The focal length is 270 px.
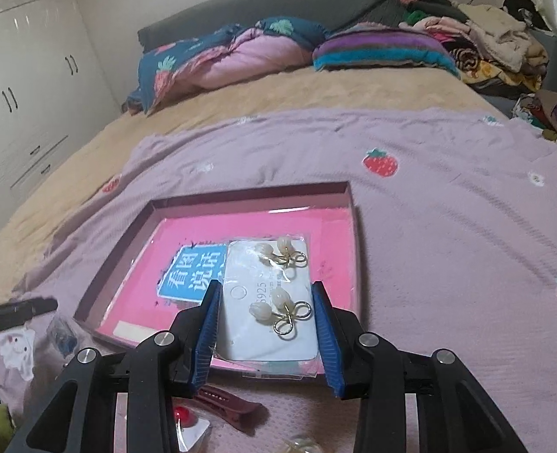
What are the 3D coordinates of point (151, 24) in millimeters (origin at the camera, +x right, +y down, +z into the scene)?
(-1130, -1837, 1682)

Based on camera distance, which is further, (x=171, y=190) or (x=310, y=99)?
(x=310, y=99)

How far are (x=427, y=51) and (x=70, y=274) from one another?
1.319 meters

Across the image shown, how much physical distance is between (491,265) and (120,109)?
3206 mm

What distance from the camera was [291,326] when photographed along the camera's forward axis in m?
0.102

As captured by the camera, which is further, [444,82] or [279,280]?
[444,82]

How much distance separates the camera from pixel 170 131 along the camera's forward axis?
802 millimetres

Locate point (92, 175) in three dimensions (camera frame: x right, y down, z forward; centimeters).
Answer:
(-63.8, -17.6, 73.9)

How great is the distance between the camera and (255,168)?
0.441 metres

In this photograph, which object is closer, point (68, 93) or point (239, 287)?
point (239, 287)

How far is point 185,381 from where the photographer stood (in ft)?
0.198

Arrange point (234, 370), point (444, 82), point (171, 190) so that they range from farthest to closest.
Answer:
1. point (444, 82)
2. point (171, 190)
3. point (234, 370)

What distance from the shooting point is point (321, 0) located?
1328 millimetres

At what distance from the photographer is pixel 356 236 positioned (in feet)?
0.817

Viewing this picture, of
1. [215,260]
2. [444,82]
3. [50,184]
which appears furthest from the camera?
[50,184]

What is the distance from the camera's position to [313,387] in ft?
0.596

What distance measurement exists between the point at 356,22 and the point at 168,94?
1.336 m

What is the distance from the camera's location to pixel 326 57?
929 millimetres

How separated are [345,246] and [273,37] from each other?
1164mm

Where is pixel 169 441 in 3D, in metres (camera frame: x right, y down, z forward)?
(-0.022, 0.045, 0.039)

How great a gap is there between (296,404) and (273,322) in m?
0.124

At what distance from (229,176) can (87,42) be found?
2.929 meters

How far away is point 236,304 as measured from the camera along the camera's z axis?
0.358 ft
